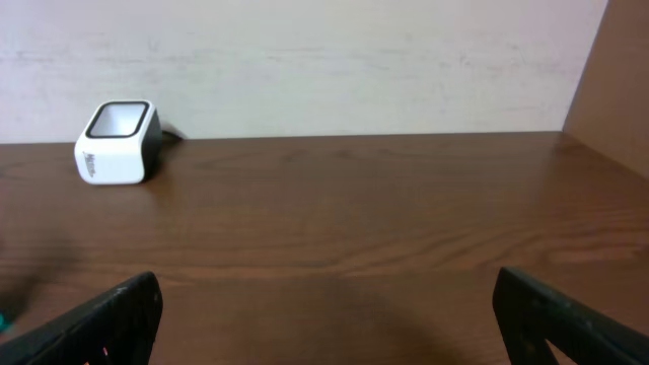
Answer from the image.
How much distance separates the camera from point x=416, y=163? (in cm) 50.8
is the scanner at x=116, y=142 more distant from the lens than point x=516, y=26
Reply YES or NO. NO
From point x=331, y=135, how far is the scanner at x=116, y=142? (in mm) 337
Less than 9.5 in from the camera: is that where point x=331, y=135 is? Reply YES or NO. NO
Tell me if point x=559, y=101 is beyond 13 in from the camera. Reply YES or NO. YES
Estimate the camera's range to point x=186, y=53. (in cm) 51.8
